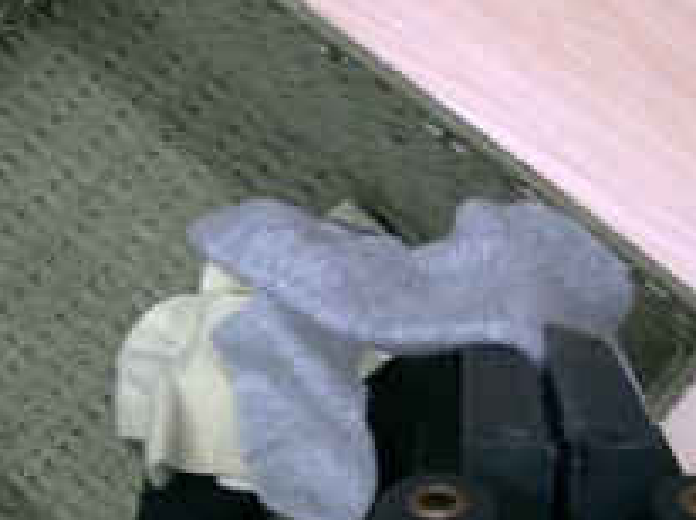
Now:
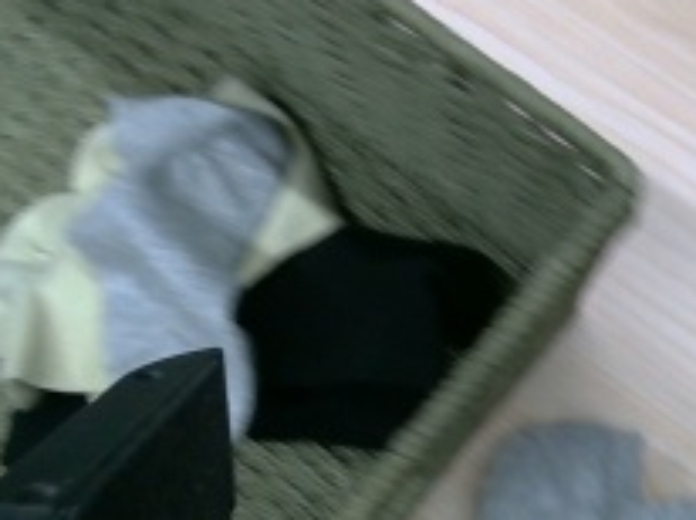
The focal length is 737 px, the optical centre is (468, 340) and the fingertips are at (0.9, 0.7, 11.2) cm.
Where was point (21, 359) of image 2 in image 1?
[164, 443]
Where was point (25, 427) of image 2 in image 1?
[157, 502]
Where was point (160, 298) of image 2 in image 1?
[292, 397]
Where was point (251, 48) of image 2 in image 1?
[359, 173]
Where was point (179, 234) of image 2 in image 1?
[313, 343]
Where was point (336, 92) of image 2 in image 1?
[441, 220]
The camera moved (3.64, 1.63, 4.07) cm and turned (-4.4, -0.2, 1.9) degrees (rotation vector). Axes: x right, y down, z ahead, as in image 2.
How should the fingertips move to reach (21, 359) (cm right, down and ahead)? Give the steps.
Match in image 1: (164, 443)
Lens distortion: small
Corrected for the turn = (164, 443) rotated by (4.4, 0.2, -1.9) degrees = (172, 396)
Disparity in x = 172 - 21 = 151 px
Pixels from centre = 172 - 468 = -296 px
Depth = (focal length · move right - pixels from centre · move ahead) / disparity = (737 · 3.64 - (-296) · 4.07) / 151 = (2682.68 - (-1204.72)) / 151 = 3887.4 / 151 = 25.7 cm
Right of the camera = (x - centre x) · depth / focal length = (21 - 468) · 25.7 / 737 = -15.6 cm
Down from the camera = (y - centre y) · depth / focal length = (359 - 340) · 25.7 / 737 = 0.7 cm
From the fingertips = (right, down, depth) - fingertips = (-15.6, 0.7, 25.7) - (0.9, 0.7, 11.2) = (-16.5, 0.0, 14.5) cm
Would the fingertips close on that exact spot? no
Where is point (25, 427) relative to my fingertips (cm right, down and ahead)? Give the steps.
Match in image 1: (157, 502)
Lens distortion: small
Corrected for the turn = (157, 502) rotated by (4.4, 0.2, -1.9) degrees = (169, 453)
Disparity in x = 169 - 25 = 144 px
Pixels from centre = 169 - 468 = -299 px
Depth = (focal length · move right - pixels from centre · move ahead) / disparity = (737 · 3.64 - (-299) · 4.07) / 144 = (2682.68 - (-1216.93)) / 144 = 3899.61 / 144 = 27.1 cm
Right of the camera = (x - centre x) · depth / focal length = (25 - 468) · 27.1 / 737 = -16.3 cm
Down from the camera = (y - centre y) · depth / focal length = (427 - 340) · 27.1 / 737 = 3.2 cm
From the fingertips = (right, down, depth) - fingertips = (-16.3, 3.2, 27.1) - (0.9, 0.7, 11.2) = (-17.2, 2.5, 15.9) cm
Would the fingertips close on that exact spot? no
